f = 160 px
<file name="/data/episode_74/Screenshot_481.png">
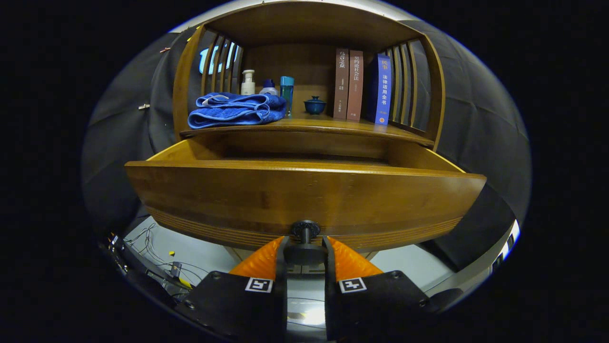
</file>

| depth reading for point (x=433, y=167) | 8.5 inches. |
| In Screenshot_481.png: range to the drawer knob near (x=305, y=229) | 5.3 inches. |
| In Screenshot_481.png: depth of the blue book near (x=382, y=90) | 12.8 inches. |
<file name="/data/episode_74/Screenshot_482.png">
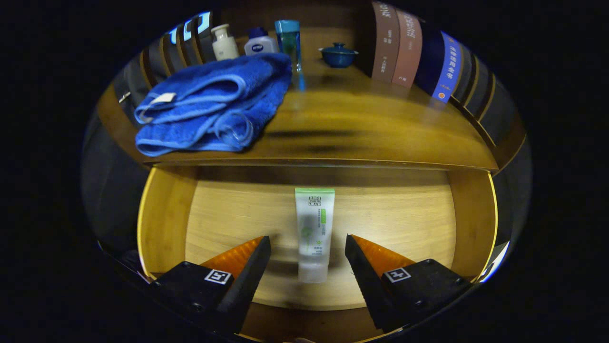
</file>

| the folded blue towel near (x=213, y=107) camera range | 3.8 inches. |
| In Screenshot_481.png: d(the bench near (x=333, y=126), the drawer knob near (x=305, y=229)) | 7.5 inches. |
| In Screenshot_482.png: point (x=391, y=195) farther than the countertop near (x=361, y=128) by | 3.5 inches. |
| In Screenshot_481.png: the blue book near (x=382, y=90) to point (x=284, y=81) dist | 11.0 inches. |
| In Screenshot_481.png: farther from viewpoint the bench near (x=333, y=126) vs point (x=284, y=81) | Point (x=284, y=81). |
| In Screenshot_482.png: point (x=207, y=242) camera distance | 7.6 inches. |
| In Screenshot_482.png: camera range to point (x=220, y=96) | 3.8 inches. |
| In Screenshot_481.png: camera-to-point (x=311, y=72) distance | 17.8 inches. |
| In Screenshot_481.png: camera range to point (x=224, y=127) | 9.0 inches. |
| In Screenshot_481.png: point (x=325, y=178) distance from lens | 4.7 inches. |
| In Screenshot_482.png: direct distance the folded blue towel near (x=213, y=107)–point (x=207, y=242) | 8.8 inches. |
